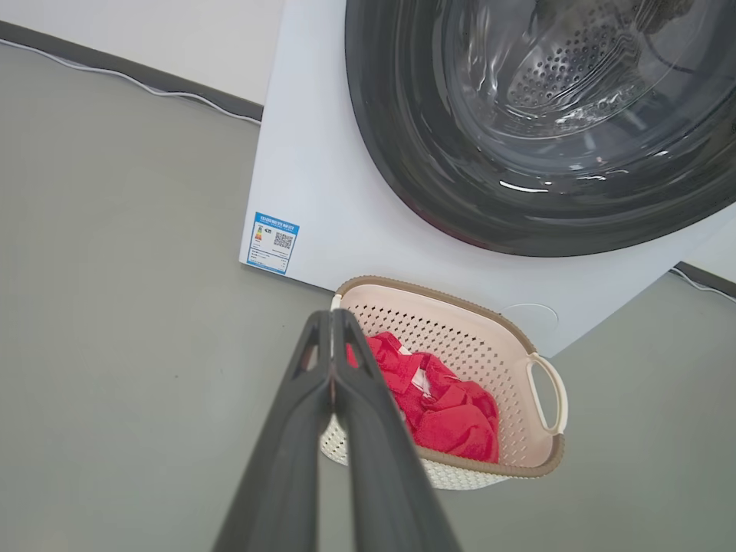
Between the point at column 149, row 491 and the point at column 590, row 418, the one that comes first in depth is the point at column 149, row 491.
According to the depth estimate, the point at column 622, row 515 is 582 millimeters from the camera.
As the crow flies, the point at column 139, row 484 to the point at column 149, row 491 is 13 millimeters.
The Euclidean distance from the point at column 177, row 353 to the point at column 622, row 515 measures 707 millimeters.
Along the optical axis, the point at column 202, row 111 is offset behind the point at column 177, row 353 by 446 millimeters.
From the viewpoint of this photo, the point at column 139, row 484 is 385 millimeters away.
